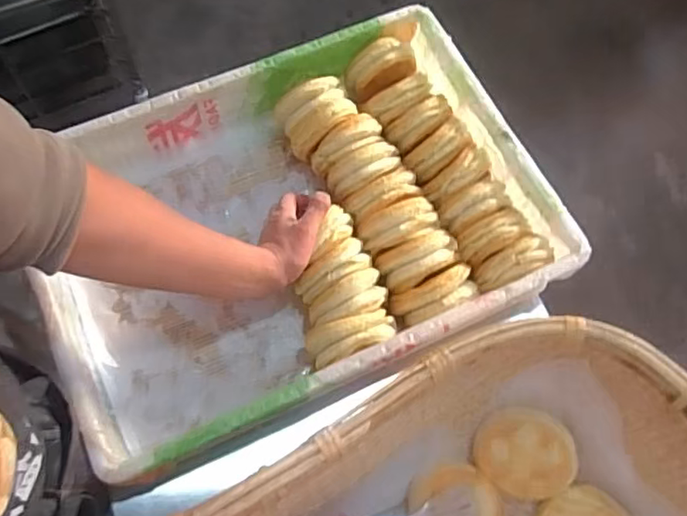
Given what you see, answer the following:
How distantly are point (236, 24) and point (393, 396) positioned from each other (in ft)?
6.25

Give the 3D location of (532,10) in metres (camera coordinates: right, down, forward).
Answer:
(0.669, -0.882, 2.175)

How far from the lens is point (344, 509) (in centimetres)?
65.5

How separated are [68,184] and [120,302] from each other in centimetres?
35.5

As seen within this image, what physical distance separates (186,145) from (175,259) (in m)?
0.32

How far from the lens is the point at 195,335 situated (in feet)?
2.41

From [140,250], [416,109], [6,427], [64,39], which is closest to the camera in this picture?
[6,427]

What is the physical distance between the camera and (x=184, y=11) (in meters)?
2.12

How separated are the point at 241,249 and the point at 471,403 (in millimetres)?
303

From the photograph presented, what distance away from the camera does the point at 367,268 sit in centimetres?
69.8

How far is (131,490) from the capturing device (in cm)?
70.4

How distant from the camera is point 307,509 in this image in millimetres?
623

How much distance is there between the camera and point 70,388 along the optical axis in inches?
23.16

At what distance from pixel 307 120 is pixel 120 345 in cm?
38.0

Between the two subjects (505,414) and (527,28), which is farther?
(527,28)

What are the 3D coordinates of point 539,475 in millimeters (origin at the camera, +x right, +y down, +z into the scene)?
(210, 236, 654)

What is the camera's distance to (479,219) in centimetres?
73.0

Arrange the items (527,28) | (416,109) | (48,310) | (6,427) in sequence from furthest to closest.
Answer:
(527,28), (416,109), (48,310), (6,427)

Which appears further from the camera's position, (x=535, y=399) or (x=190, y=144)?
(x=190, y=144)

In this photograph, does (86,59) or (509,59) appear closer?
(86,59)

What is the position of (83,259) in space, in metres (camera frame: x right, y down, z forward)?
(-0.223, 0.002, 0.487)

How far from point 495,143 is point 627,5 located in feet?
5.18

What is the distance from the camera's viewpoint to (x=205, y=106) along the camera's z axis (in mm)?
763
